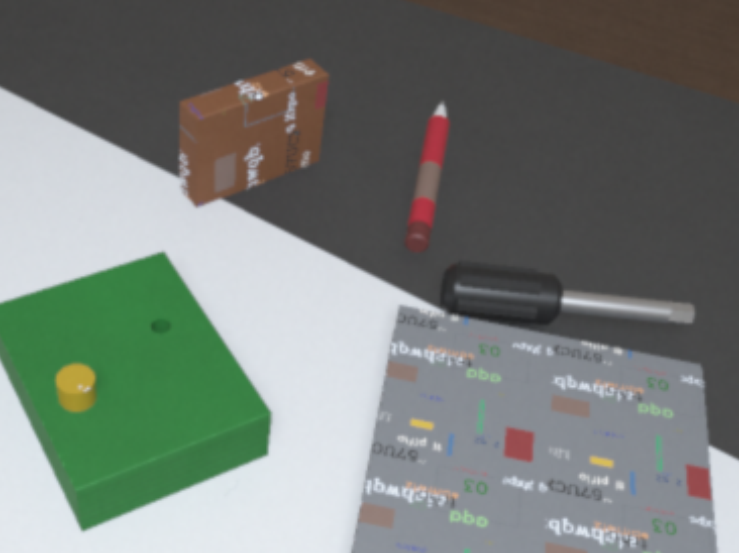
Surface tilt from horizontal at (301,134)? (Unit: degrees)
90°
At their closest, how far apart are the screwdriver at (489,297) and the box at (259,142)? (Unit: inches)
3.7 inches
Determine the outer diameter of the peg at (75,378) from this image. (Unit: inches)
0.5 inches
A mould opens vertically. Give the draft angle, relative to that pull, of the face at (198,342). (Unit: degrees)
90°
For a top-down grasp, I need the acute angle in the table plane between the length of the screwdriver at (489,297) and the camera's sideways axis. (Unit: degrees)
2°
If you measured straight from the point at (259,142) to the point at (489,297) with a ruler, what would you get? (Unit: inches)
4.8 inches
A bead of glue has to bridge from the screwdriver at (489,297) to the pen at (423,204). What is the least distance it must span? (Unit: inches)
0.9 inches
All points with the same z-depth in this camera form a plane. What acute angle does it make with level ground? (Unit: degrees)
46°
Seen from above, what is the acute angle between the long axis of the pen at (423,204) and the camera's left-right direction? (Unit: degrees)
81°
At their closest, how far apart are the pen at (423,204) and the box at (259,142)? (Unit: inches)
1.8 inches
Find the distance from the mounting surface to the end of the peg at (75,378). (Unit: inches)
0.4 inches
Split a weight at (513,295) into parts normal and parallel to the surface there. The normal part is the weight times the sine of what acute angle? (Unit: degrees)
38°
